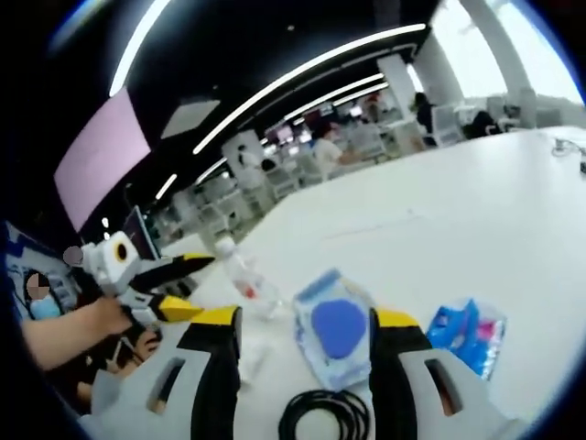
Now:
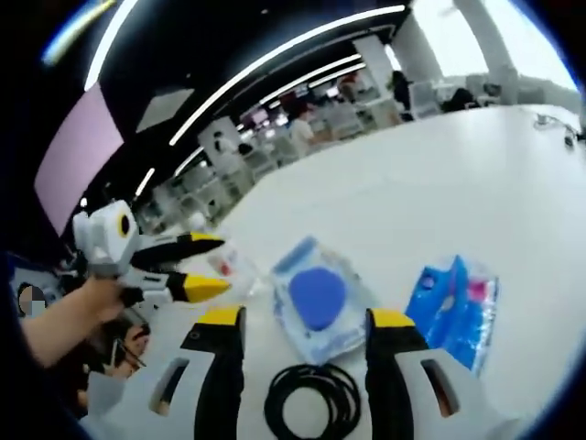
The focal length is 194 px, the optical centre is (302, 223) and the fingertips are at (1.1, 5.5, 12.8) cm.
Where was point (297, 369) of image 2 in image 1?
[312, 393]
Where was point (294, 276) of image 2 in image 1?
[317, 305]
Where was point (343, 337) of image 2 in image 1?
[360, 367]
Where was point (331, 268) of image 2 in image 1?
[354, 300]
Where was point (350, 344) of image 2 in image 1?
[365, 373]
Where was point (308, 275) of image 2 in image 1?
[330, 306]
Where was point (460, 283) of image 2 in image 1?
[471, 324]
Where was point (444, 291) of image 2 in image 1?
[456, 330]
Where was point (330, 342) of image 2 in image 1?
[348, 370]
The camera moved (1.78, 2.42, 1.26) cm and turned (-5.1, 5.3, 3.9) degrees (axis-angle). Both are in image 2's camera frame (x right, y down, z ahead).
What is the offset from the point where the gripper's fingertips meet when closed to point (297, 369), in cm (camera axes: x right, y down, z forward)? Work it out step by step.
Match in image 1: (312, 393)
Lens distortion: too large to triangulate
Estimated depth ≈ 17.7 cm
Right of the camera ≈ -0.6 cm
Down from the camera ≈ 16.8 cm
From the fingertips = (right, down, depth) − fingertips = (-0.6, 16.8, 17.7) − (1.1, 5.5, 12.8) = (-1.7, 11.3, 4.9) cm
Between the fingers? no
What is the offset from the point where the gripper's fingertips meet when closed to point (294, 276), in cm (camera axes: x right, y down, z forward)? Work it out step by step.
Match in image 1: (317, 305)
Lens distortion: too large to triangulate
Estimated depth ≈ 30.6 cm
Right of the camera = (x − centre x) × depth ÷ focal length = (294 − 302) × 30.6 ÷ 194 = -1.3 cm
Down from the camera = (y − centre y) × depth ÷ focal length = (276 − 223) × 30.6 ÷ 194 = 8.4 cm
From the fingertips = (right, down, depth) − fingertips = (-1.3, 8.4, 30.6) − (1.1, 5.5, 12.8) = (-2.4, 2.9, 17.8) cm
Between the fingers? no
